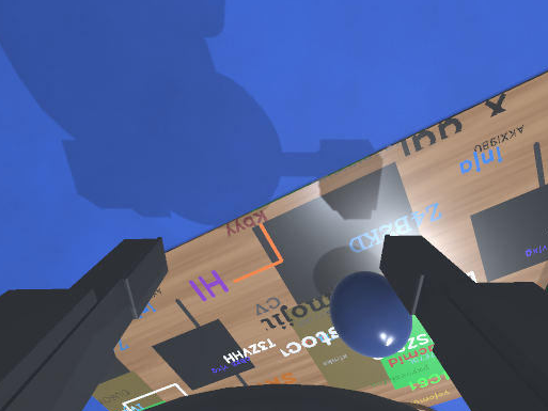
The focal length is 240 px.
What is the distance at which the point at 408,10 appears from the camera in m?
0.102

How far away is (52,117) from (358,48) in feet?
0.510

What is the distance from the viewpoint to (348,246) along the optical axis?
14.5 centimetres

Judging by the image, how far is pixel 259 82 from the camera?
114 mm

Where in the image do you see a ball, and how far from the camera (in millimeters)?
[370,315], 117 millimeters

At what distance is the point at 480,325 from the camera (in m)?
0.061

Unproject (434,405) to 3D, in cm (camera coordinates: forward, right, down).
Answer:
(20.0, 13.0, 16.0)

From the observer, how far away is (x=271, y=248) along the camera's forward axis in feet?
0.479

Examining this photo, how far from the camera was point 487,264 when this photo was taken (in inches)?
5.87

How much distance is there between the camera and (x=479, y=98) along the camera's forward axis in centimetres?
11.5

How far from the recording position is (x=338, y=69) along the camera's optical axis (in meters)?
0.111

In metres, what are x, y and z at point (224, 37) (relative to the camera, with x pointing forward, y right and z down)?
(0.107, -0.022, -0.078)
